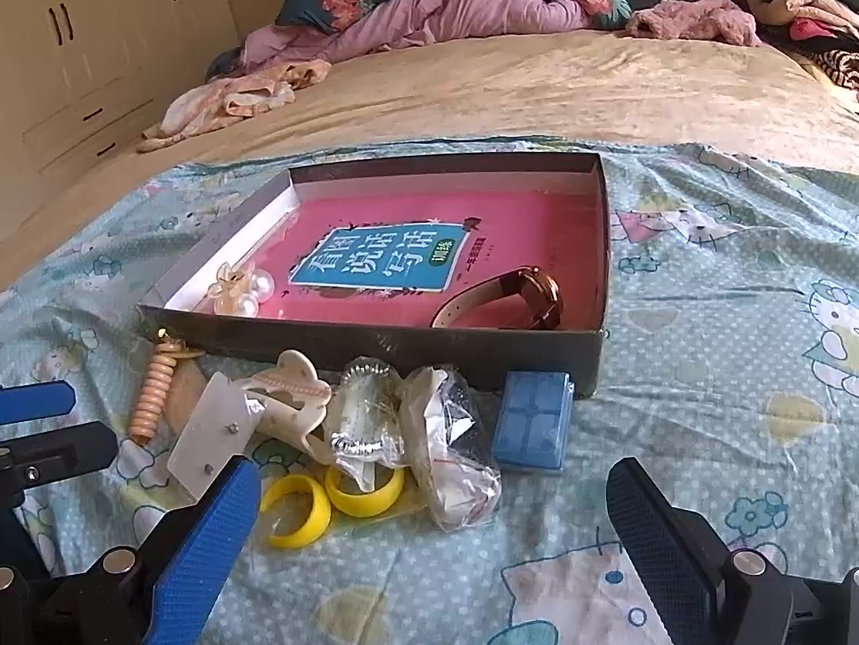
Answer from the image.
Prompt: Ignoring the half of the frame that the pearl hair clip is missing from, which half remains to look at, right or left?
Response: Left

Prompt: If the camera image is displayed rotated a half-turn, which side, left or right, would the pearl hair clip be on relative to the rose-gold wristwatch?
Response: Right

